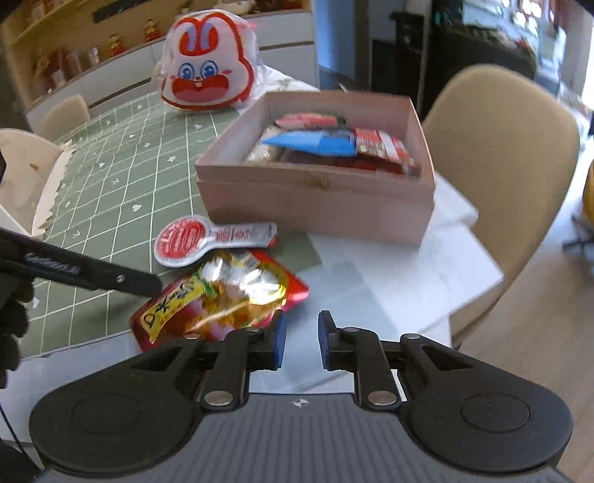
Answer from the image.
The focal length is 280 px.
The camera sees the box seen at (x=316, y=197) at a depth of 21.5 cm.
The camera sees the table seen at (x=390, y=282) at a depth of 20.9 cm.
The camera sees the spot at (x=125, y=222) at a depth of 28.0 cm.
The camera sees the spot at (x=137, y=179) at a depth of 34.0 cm.
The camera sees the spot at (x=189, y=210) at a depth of 28.1 cm.
